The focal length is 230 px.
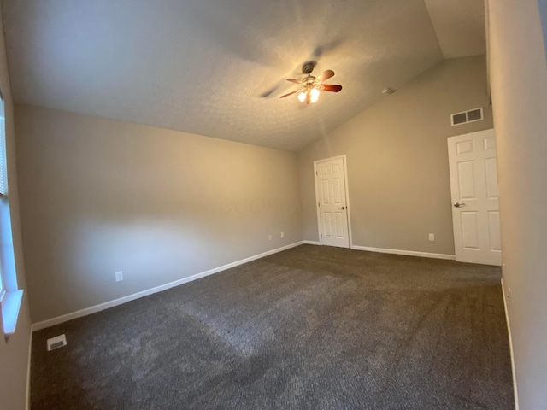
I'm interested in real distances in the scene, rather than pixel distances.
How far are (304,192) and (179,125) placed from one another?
333 cm

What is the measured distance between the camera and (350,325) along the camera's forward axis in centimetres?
213

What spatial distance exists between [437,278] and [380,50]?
3.14 m

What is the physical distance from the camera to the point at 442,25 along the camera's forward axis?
279 cm

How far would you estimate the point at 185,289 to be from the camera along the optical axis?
3348 millimetres

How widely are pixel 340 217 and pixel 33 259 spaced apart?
491 cm

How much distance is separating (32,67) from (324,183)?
15.7 ft

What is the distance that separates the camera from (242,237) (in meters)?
4.51

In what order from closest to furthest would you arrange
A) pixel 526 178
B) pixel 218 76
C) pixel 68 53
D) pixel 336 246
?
pixel 526 178 < pixel 68 53 < pixel 218 76 < pixel 336 246

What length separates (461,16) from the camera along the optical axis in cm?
257

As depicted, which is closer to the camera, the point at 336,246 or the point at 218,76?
the point at 218,76

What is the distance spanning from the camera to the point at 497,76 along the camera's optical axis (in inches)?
68.2

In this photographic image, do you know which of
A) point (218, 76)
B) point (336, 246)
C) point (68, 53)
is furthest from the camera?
point (336, 246)

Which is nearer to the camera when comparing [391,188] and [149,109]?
[149,109]

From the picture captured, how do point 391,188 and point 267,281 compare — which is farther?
point 391,188

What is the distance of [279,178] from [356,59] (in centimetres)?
281

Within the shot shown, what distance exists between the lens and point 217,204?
4129 millimetres

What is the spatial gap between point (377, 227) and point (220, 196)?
3153 mm

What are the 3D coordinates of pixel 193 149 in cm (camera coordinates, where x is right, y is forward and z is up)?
(-133, 380, 93)

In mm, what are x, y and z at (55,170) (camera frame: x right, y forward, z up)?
(-2515, 2625, 399)

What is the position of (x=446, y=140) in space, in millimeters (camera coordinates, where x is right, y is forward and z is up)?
(2834, 3732, 1057)

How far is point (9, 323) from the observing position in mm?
1307

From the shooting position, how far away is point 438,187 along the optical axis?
3.86 metres
